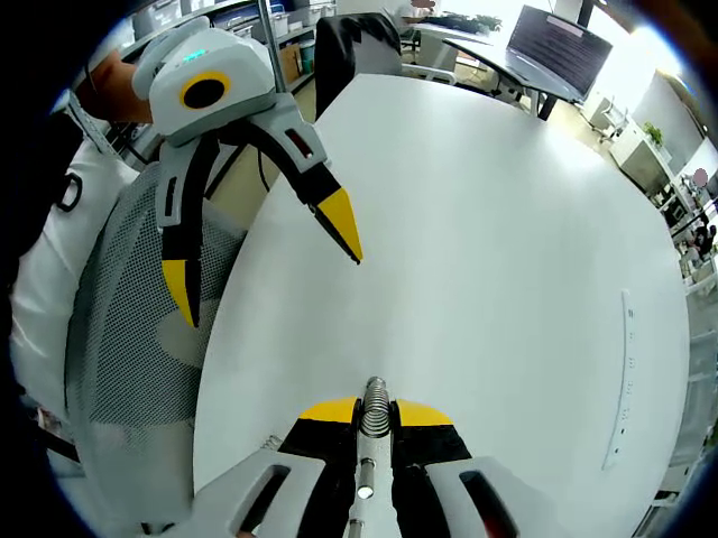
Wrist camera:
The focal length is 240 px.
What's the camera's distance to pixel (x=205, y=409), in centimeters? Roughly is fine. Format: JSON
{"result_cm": 19}

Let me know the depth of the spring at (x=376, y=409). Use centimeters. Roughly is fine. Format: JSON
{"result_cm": 10}

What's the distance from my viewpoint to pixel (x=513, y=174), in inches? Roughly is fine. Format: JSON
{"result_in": 11}

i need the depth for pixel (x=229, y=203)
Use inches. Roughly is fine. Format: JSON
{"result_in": 43}

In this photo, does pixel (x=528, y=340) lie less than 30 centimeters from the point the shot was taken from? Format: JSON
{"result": true}

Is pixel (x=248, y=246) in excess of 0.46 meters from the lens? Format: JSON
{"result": false}

